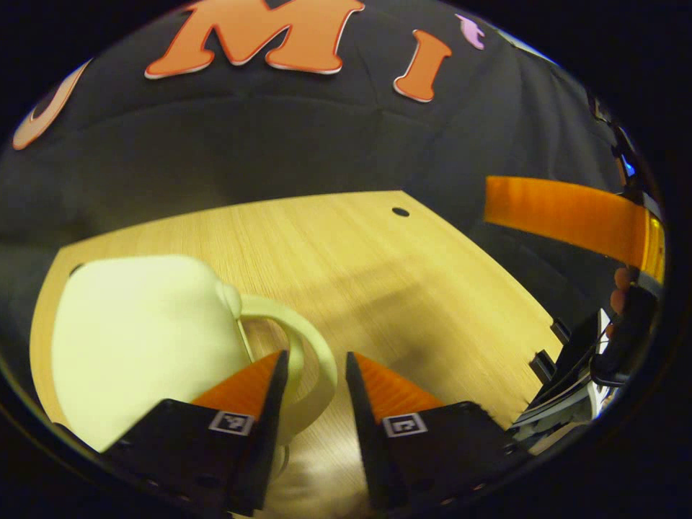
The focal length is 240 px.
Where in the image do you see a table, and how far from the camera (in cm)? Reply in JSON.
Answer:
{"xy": [362, 259], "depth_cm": 50.0}

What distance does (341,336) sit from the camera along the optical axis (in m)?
0.35

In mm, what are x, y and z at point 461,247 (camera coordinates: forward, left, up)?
(643, -354, 42)

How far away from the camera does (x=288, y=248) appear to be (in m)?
0.48

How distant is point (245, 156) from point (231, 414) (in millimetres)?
541

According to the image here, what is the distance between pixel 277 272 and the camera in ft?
1.40

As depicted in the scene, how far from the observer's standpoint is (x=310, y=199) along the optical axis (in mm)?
654

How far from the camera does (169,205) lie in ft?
1.42

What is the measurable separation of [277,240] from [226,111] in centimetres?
34.7

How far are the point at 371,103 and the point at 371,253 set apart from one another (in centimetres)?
44.3

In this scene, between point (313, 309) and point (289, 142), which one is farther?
point (289, 142)

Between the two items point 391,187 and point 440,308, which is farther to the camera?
point 391,187

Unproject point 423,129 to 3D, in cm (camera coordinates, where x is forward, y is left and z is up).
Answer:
(60.5, -26.3, 47.2)

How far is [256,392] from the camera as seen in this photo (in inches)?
3.47

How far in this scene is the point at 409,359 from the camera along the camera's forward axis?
342 millimetres

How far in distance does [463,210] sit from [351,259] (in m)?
0.53

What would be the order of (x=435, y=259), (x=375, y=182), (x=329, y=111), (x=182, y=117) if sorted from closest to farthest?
(x=182, y=117) → (x=329, y=111) → (x=435, y=259) → (x=375, y=182)

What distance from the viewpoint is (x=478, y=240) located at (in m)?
0.83

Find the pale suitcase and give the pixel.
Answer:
(139, 339)
